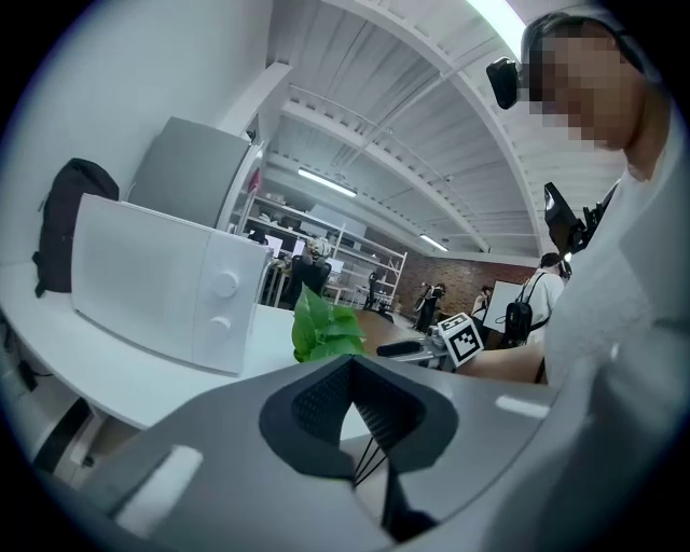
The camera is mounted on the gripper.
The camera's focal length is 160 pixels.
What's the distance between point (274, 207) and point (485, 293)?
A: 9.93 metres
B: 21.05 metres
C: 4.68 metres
C
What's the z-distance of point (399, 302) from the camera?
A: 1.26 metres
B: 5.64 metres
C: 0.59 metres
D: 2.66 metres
B
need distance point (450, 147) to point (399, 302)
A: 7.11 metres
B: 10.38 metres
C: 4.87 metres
C
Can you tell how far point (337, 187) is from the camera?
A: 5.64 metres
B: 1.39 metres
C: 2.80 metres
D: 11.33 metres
C
